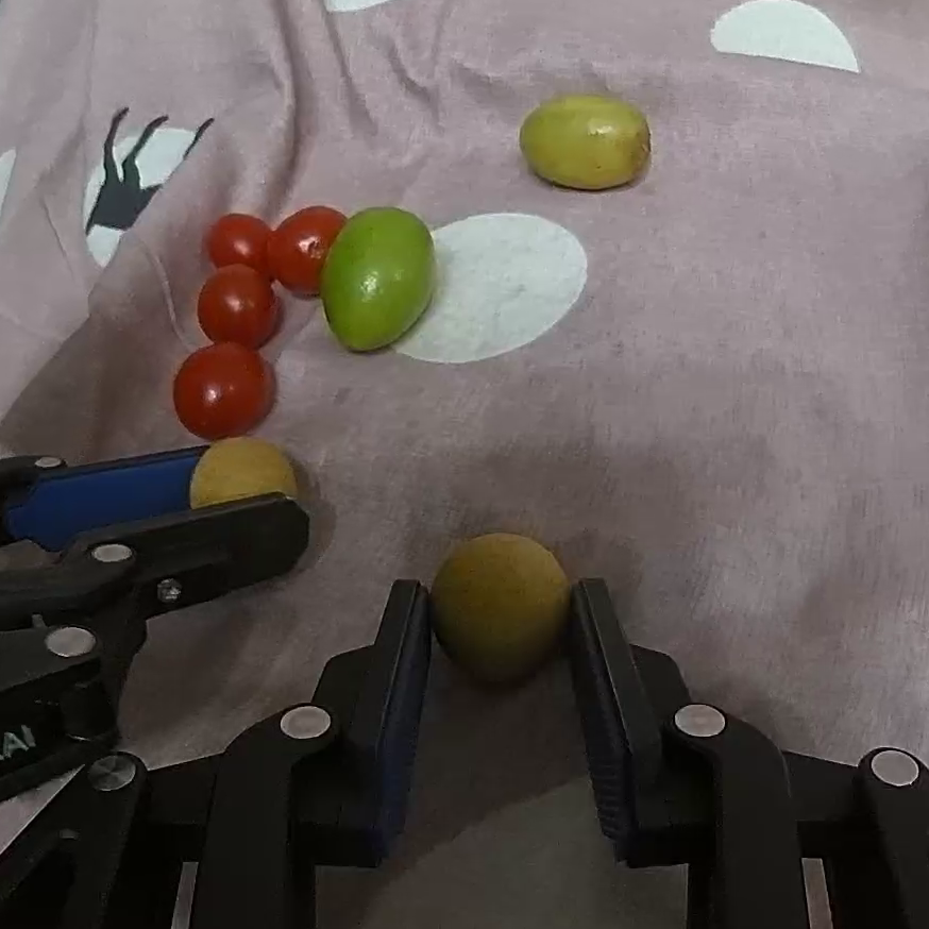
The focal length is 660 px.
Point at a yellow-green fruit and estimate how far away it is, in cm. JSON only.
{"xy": [499, 591], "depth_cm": 11.1}
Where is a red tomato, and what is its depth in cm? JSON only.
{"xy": [221, 389], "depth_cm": 16.8}
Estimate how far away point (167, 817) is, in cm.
5.9
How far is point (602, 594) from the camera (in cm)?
11.0
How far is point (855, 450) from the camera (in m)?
0.135
